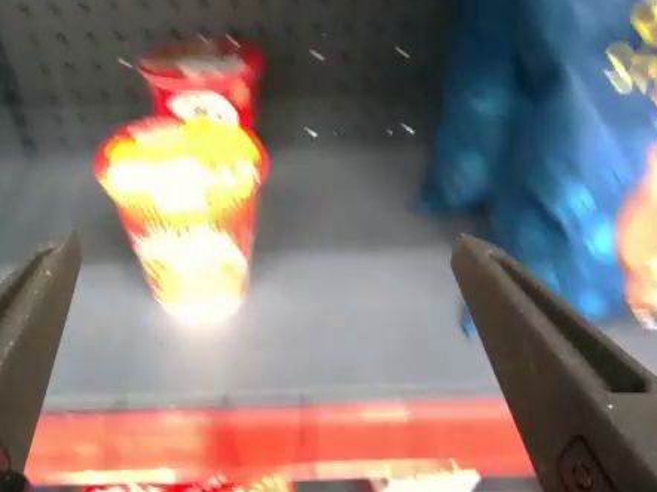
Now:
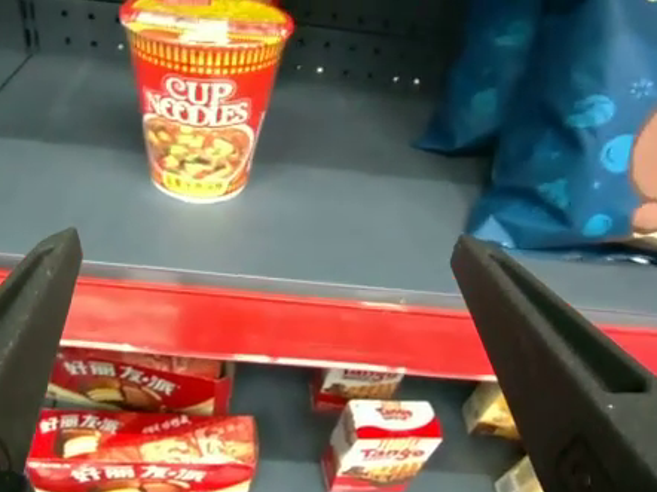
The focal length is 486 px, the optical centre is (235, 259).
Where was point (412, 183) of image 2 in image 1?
[409, 257]
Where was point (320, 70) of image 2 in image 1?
[310, 134]
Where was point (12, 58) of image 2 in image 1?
[14, 166]
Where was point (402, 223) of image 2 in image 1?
[401, 309]
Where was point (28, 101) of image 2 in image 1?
[35, 218]
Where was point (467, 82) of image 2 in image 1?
[452, 146]
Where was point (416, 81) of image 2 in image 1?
[409, 130]
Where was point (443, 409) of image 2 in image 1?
hidden
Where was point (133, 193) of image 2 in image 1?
[138, 319]
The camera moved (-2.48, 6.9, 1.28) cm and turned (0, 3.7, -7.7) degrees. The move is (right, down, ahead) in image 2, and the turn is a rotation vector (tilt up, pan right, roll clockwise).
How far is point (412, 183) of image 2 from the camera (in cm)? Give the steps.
In image 1: (409, 257)
Lens distortion: small
Corrected for the turn = (409, 257) rotated by (0, -3.7, 7.7) degrees = (373, 278)
Disparity in y = 278 - 183 = 95 px
Pixels from centre = 278 - 259 = 19 px
Depth = (focal length × move down - pixels from centre × move ahead) / disparity = (486 × 6.9 - 19 × 1.28) / 95 = (3353.4 - 24.32) / 95 = 3329.08 / 95 = 35.0 cm
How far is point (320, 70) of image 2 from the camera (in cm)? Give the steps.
In image 1: (310, 134)
Lens distortion: small
Corrected for the turn = (310, 134) rotated by (0, -3.7, 7.7) degrees = (294, 144)
Disparity in y = 144 - 70 = 74 px
Pixels from centre = 144 - 259 = -115 px
Depth = (focal length × move down - pixels from centre × move ahead) / disparity = (486 × 6.9 - (-115) × 1.28) / 74 = (3353.4 - (-147.2)) / 74 = 3500.6 / 74 = 47.3 cm
